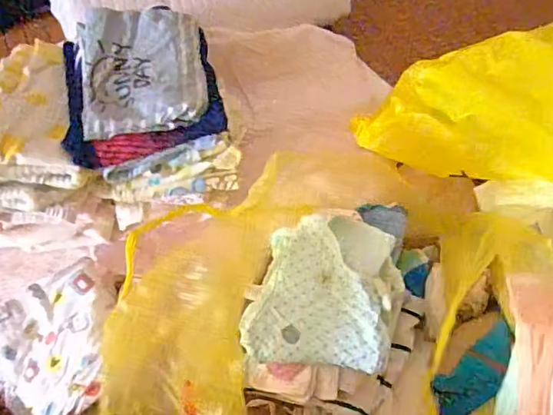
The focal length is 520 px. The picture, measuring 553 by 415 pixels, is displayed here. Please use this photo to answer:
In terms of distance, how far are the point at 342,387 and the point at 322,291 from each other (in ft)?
0.31

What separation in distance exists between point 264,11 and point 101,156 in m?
0.37

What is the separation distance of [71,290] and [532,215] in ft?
1.62

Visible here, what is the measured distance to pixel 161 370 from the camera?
39.7 centimetres

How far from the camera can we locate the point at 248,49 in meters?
0.74

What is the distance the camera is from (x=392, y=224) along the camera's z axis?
22.36 inches

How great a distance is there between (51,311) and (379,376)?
34.5 centimetres

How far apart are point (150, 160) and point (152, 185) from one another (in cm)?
3.3

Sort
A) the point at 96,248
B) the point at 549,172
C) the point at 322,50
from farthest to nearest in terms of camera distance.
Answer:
1. the point at 322,50
2. the point at 96,248
3. the point at 549,172

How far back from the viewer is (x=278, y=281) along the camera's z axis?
485 millimetres

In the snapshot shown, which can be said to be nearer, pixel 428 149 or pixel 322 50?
pixel 428 149

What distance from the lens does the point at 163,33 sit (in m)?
0.57

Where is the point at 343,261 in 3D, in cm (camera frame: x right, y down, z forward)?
(6.2, 5.0, 47.8)

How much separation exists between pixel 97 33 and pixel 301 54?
311 mm

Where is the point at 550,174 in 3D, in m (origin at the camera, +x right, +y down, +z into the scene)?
(0.288, -0.035, 0.544)

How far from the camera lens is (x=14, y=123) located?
507 mm

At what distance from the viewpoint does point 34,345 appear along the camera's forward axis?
1.737 feet

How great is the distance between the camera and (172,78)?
1.817ft

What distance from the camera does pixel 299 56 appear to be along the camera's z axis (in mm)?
769

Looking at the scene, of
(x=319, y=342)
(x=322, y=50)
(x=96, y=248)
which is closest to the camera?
(x=319, y=342)

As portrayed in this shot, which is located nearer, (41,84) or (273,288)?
(273,288)

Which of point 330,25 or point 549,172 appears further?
point 330,25

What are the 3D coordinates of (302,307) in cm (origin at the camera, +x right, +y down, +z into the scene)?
(2.4, 9.1, 47.4)
